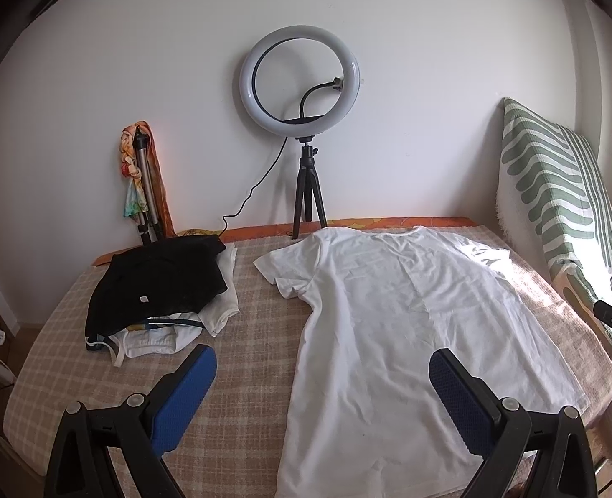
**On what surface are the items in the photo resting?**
A checked, fabric-covered surface

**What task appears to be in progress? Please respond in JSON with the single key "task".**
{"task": "folding laundry"}

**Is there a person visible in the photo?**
No, there is no person visible in the photo.

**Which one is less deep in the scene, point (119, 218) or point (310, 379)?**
Point (310, 379)

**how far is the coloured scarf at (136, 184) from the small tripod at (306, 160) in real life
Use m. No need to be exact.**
Around 0.41 m

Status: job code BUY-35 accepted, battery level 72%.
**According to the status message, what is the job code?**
BUY-35

